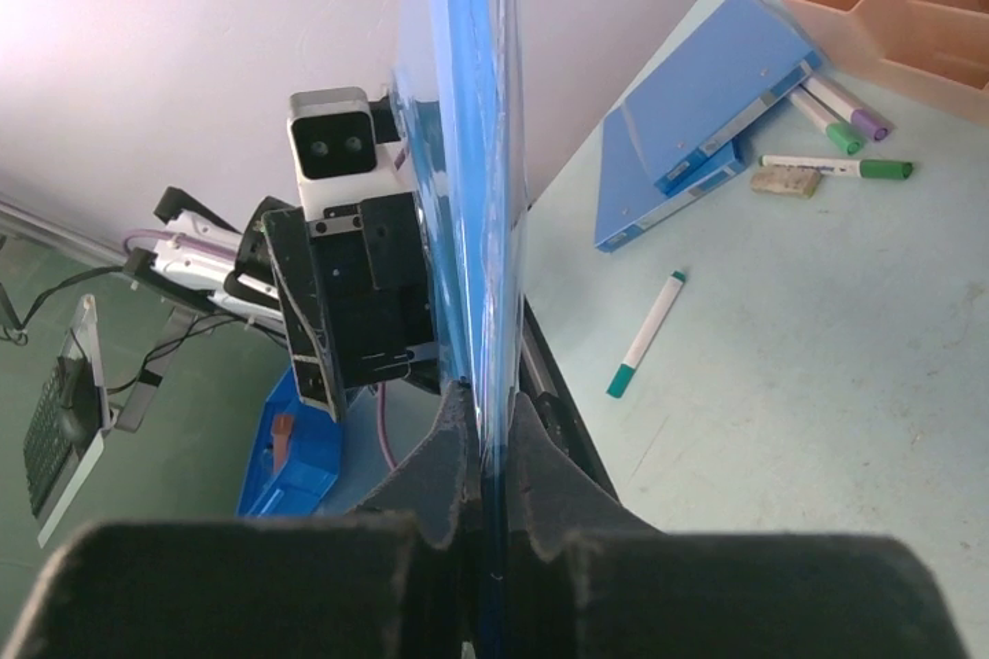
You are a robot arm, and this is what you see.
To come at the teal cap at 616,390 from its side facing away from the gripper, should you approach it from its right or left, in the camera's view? Right.
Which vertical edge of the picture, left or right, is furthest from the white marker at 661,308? Left.
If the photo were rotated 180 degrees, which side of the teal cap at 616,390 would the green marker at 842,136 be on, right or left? Left.
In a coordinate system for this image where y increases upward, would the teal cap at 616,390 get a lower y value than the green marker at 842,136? Yes.
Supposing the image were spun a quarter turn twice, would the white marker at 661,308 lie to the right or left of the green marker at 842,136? Right.
